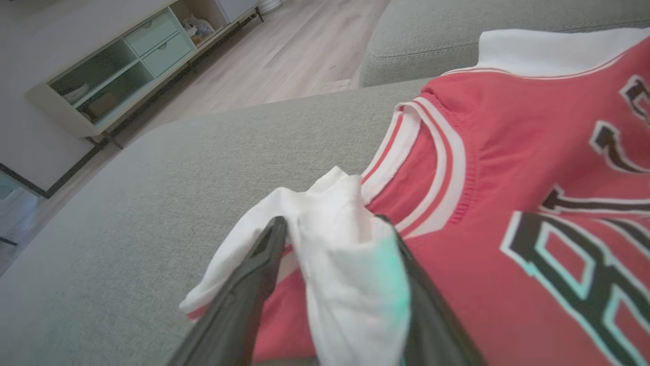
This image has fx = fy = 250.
Figure out the depth difference between the spot at pixel (244, 36) and the closer spot at pixel (331, 138)
a. 484.3 cm
b. 324.6 cm
c. 217.6 cm
d. 145.9 cm
Answer:
c
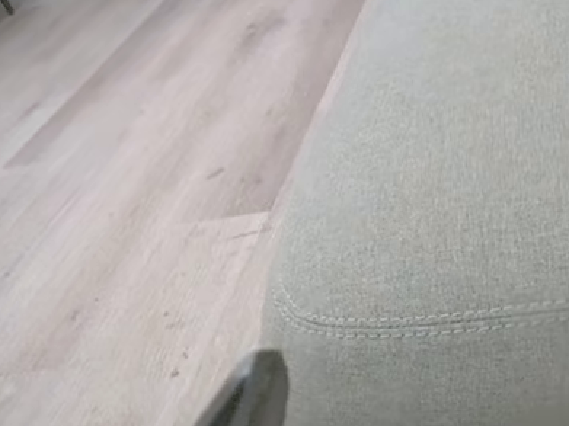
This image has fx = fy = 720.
Figure out the depth difference between the spot at pixel (220, 109) and the closer spot at pixel (482, 172)
a. 113.6 cm
b. 187.5 cm
c. 68.8 cm
d. 309.5 cm
Answer:
a
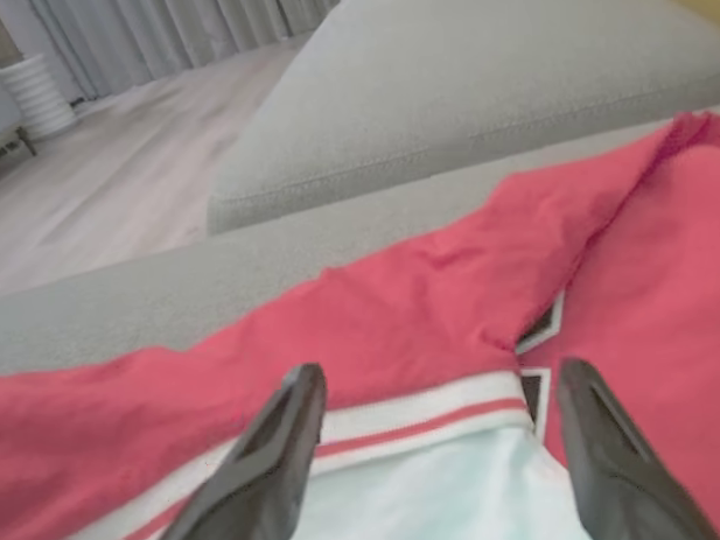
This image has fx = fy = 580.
Figure out the depth difference between the spot at pixel (244, 18) and the closer spot at pixel (288, 244)
a. 161.5 cm
b. 41.2 cm
c. 320.0 cm
d. 81.5 cm
Answer:
c
